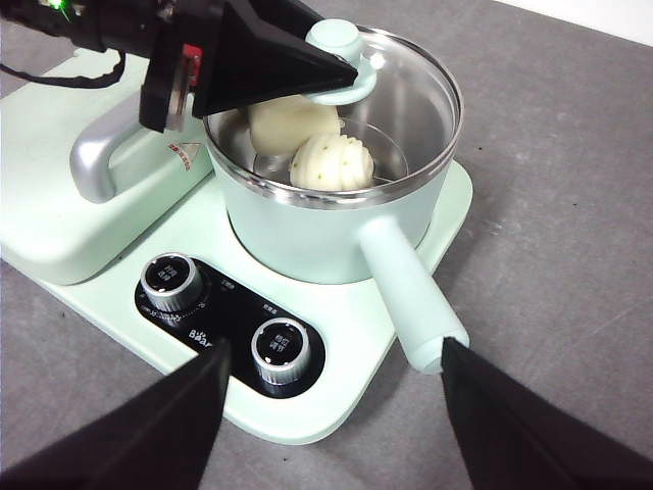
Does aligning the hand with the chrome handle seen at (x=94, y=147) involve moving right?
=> nope
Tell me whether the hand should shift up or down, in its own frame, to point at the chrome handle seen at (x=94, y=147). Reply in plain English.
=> Move up.
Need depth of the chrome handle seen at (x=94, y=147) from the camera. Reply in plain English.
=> Approximately 27.9 cm.
